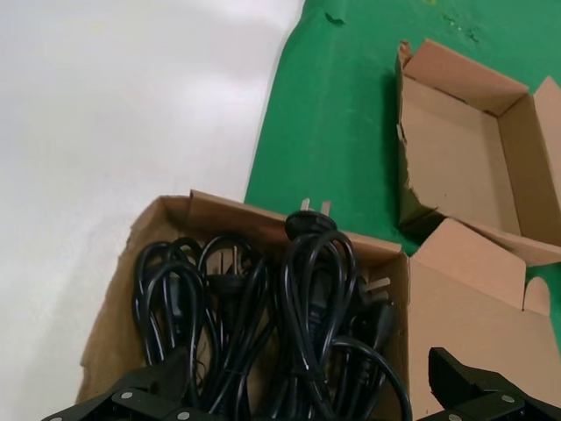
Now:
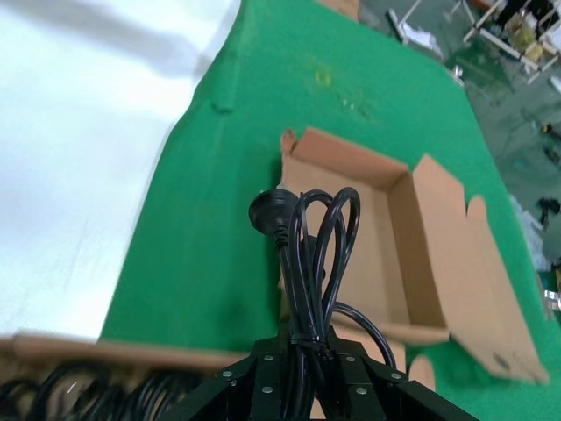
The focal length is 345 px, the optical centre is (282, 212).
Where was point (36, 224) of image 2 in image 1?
[178, 114]
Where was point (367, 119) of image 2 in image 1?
[475, 42]
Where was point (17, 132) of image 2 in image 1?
[153, 31]
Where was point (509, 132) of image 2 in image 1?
out of view
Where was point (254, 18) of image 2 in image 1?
out of view
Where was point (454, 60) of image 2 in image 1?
out of view
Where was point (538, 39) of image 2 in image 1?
out of view
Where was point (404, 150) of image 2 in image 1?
[515, 77]
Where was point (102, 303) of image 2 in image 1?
[239, 189]
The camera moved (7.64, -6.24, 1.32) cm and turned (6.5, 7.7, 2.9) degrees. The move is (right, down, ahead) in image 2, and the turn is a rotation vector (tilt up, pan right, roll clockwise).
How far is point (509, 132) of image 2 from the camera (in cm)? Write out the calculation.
Same point in image 1: out of view, so can't triangulate
Depth ≈ 306.5 cm
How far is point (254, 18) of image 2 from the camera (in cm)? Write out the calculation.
Same point in image 1: out of view, so can't triangulate
Depth ≈ 62.9 cm
